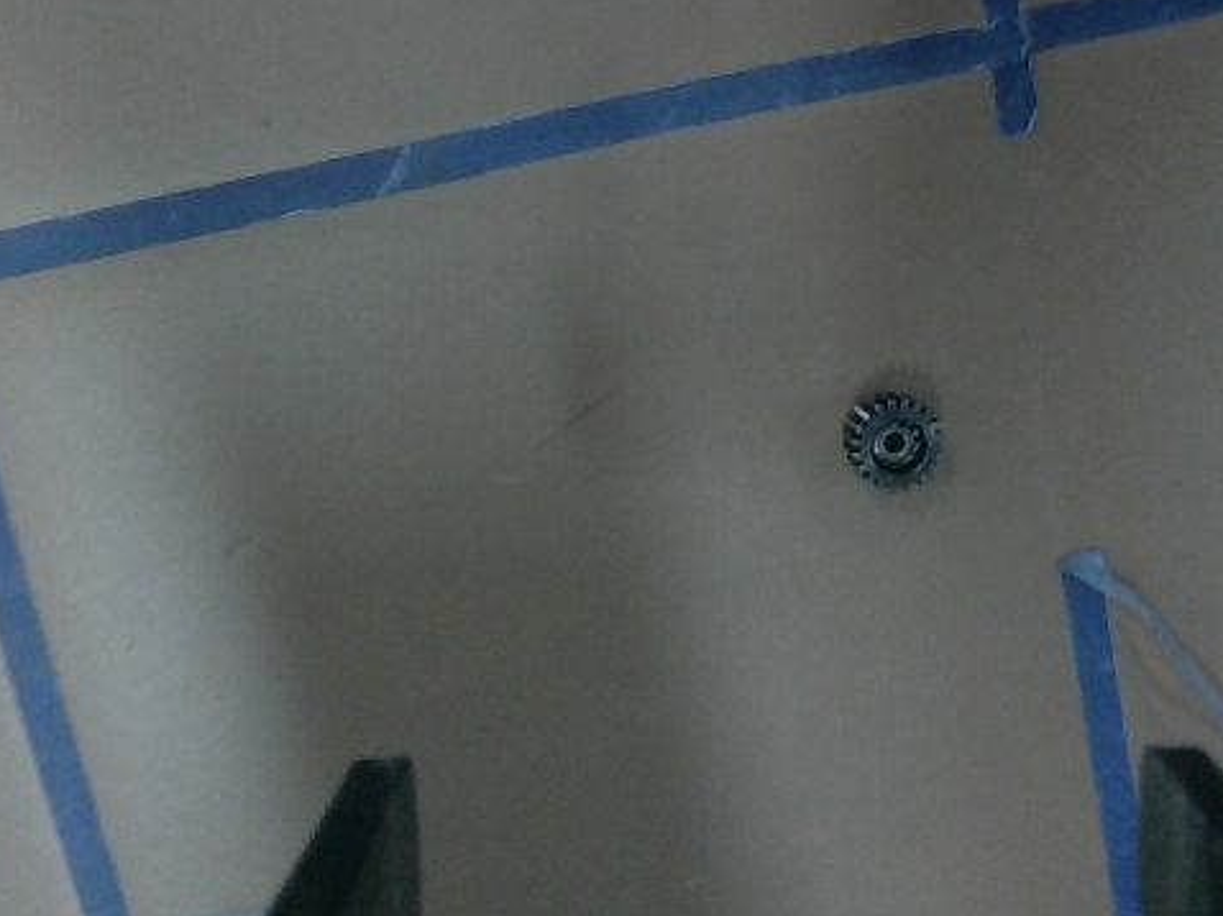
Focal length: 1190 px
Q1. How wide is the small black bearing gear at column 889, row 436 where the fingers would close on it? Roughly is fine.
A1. 1 inch

